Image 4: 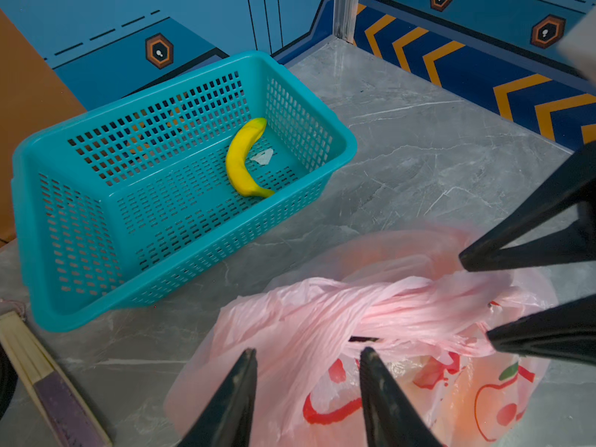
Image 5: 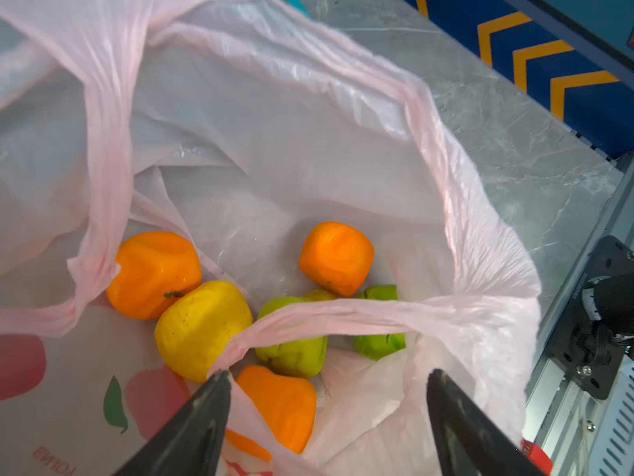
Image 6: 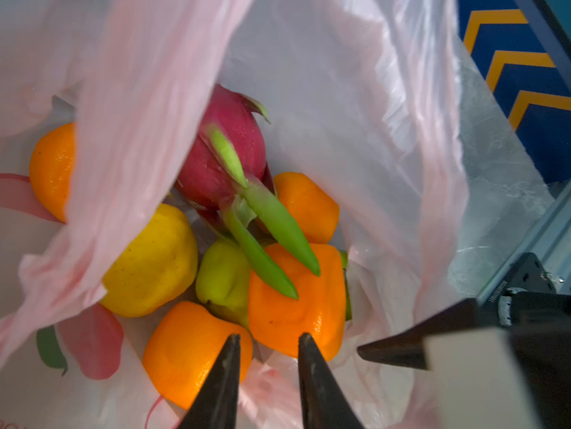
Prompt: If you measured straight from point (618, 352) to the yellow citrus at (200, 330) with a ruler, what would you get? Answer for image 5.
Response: 45.2 cm.

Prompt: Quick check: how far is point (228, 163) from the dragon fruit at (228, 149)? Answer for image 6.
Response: 0.8 cm.

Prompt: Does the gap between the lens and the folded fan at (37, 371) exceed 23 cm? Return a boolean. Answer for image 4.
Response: True

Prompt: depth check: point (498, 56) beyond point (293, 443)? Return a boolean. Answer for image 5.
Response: True

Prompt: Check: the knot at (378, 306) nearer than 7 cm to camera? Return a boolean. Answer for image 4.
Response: False

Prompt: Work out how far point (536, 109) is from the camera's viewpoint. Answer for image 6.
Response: 47.1 cm.

